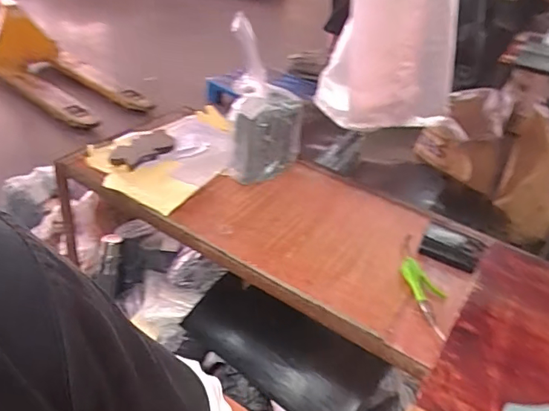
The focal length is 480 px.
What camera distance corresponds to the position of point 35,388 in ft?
0.550

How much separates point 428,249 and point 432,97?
0.388 meters

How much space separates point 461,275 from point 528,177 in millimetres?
1473

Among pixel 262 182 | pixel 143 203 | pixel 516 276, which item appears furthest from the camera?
pixel 262 182

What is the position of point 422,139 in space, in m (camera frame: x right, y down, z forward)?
(0.710, -0.314, 2.275)

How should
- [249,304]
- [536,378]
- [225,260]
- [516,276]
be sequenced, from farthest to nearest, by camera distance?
1. [249,304]
2. [225,260]
3. [516,276]
4. [536,378]

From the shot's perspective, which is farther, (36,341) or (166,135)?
(166,135)

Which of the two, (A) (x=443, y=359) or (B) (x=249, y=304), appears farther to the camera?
(B) (x=249, y=304)

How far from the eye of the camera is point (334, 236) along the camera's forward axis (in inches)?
45.18

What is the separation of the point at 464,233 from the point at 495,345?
55.2cm

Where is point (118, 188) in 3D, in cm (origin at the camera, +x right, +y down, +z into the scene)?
(-38.5, -4.1, 117.1)

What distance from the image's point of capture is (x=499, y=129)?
225.7cm

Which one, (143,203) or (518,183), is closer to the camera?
(143,203)

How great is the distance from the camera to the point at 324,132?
227.5 centimetres

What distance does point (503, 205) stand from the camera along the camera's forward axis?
242.8cm

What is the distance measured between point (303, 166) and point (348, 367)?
0.592 metres

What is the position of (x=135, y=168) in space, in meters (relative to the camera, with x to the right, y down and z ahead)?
(-0.368, -0.098, 1.256)

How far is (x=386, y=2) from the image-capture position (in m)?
0.790

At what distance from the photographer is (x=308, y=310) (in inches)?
38.46

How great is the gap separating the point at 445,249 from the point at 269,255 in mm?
426

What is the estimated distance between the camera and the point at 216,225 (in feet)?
3.701

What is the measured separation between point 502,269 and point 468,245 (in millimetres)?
361

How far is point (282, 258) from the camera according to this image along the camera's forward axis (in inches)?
42.14
